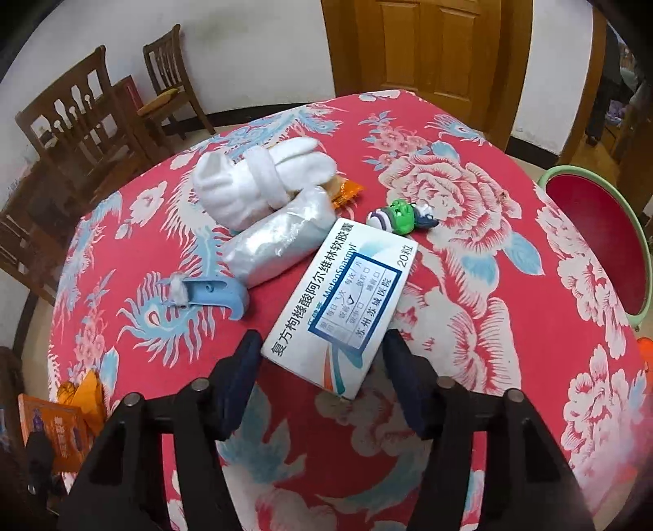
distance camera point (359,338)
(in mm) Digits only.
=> 110
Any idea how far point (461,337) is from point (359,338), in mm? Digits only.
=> 60
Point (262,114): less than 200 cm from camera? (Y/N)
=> Y
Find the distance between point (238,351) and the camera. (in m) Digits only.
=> 0.097
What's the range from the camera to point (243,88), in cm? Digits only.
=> 121.3
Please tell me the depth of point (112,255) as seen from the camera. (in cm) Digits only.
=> 19.4
